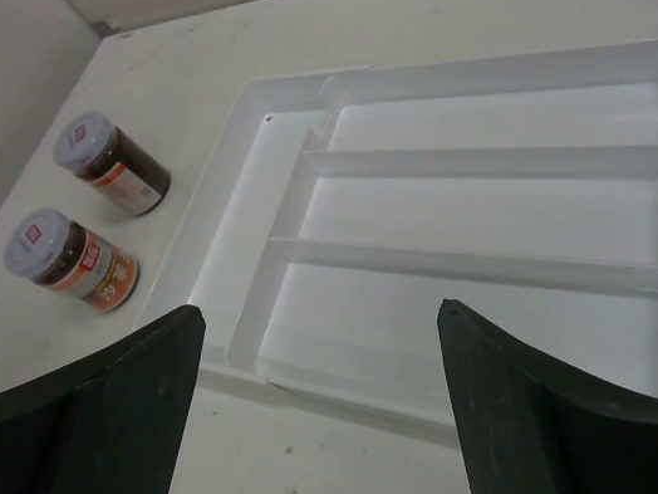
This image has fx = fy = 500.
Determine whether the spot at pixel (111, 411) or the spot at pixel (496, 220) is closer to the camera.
the spot at pixel (111, 411)
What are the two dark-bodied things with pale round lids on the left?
Small glass jars
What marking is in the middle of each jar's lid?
A small red diamond-shaped mark
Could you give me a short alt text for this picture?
Two small lidded jars lie beside an empty white divided tray on a pale surface, with dark gripper fingers in the foreground.
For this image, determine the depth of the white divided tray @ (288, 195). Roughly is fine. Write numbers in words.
thirty-nine centimetres
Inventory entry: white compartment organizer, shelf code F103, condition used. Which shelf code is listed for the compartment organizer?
F103
